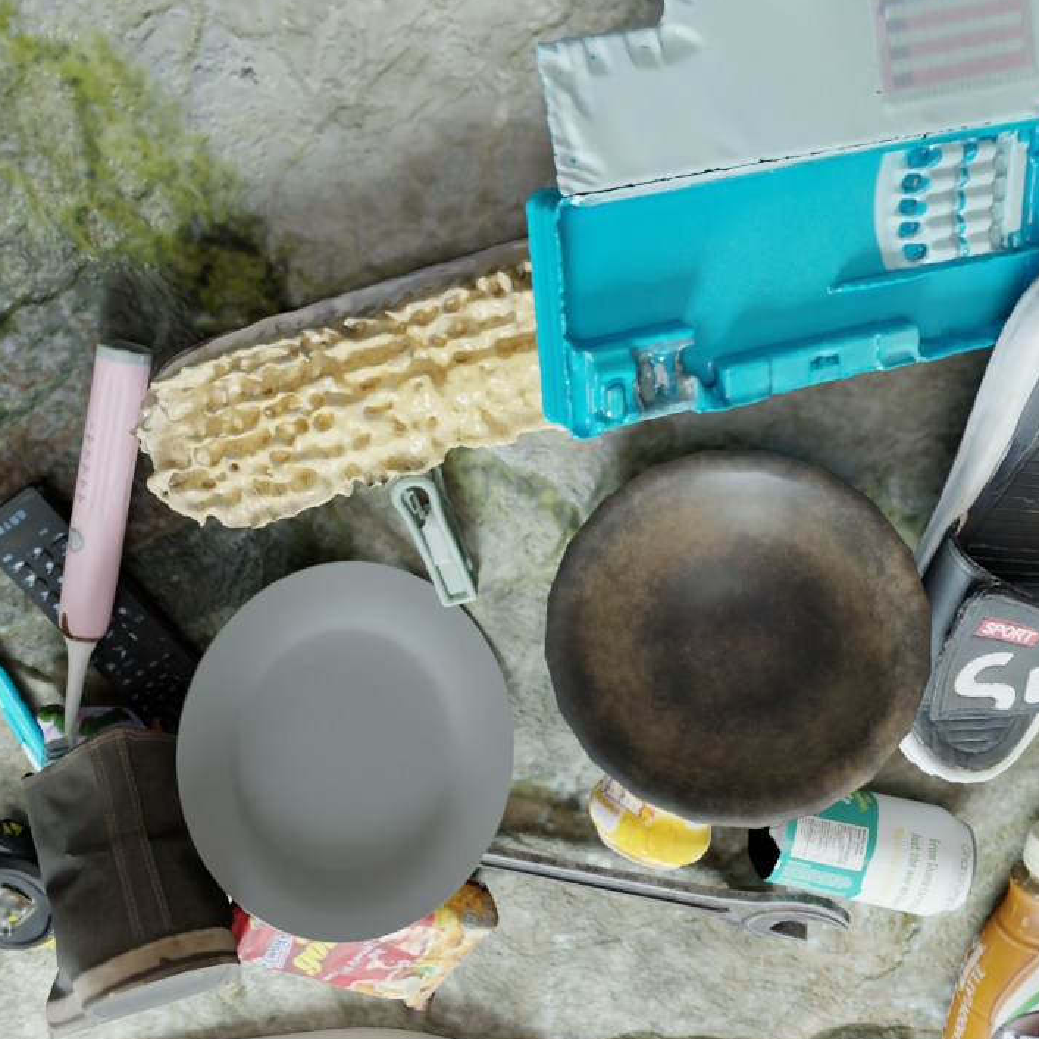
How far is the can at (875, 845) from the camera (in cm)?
67.7
